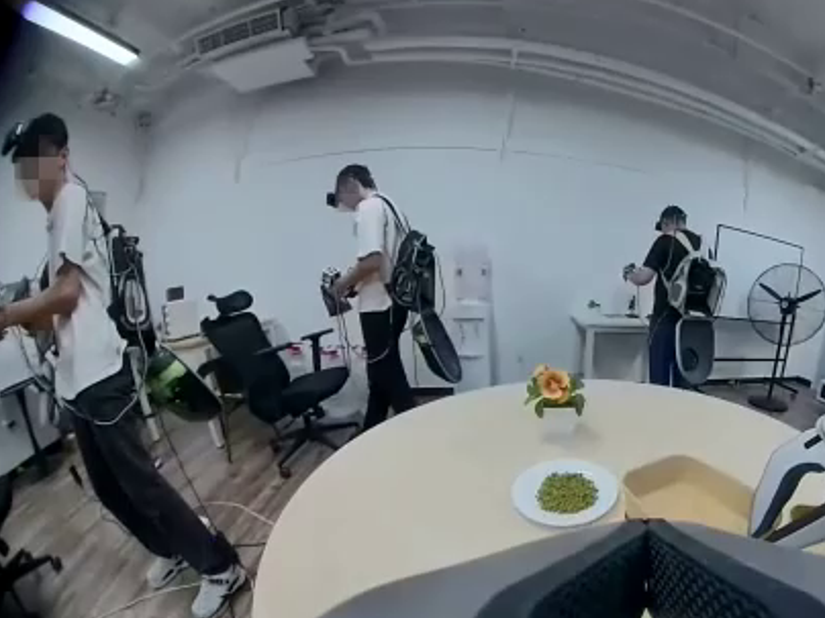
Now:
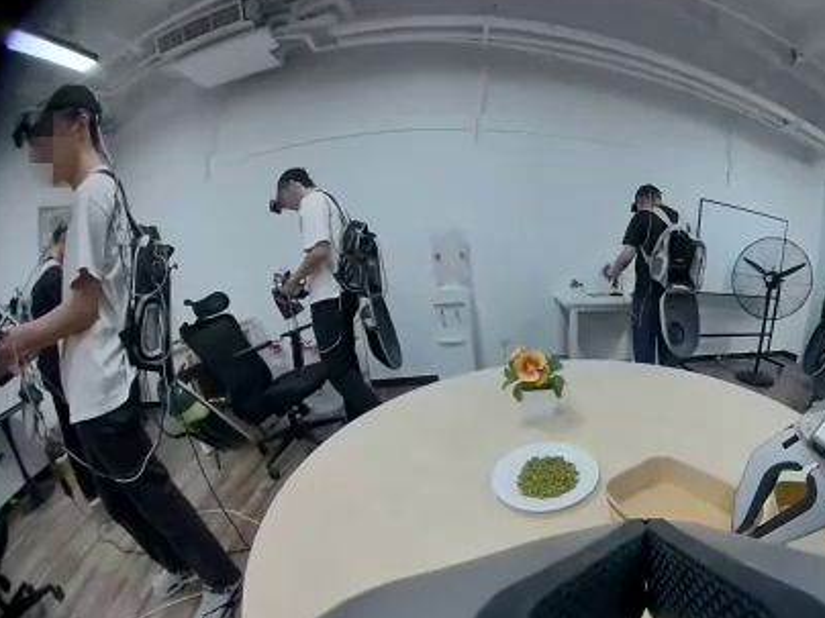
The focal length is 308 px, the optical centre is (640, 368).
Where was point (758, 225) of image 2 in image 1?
[774, 251]
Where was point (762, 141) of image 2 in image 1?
[779, 168]
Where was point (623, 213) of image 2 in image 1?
[647, 234]
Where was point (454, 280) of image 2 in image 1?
[474, 295]
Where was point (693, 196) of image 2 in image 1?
[711, 222]
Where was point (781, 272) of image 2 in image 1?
[796, 298]
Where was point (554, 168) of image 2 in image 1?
[576, 190]
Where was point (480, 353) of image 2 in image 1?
[496, 368]
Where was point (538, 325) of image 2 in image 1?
[554, 343]
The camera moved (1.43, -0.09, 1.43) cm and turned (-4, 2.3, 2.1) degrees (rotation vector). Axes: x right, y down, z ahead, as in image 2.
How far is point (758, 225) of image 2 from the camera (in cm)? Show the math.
In image 1: (774, 251)
Lens distortion: too large to triangulate
Estimated depth ≈ 314.9 cm
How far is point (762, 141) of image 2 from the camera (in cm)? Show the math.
In image 1: (779, 168)
Lens distortion: too large to triangulate
Estimated depth ≈ 300.1 cm
